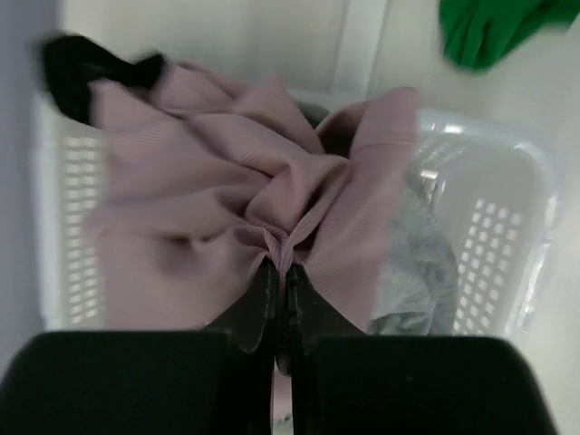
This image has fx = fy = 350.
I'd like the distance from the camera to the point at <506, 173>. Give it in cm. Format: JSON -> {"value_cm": 21.5}
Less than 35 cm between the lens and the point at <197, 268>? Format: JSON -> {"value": true}
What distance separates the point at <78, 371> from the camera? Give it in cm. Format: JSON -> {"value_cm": 3.2}
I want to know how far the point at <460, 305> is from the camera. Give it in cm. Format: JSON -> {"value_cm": 25.9}
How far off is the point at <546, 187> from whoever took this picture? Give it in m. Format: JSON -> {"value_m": 0.200}
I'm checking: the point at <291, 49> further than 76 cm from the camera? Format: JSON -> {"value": false}
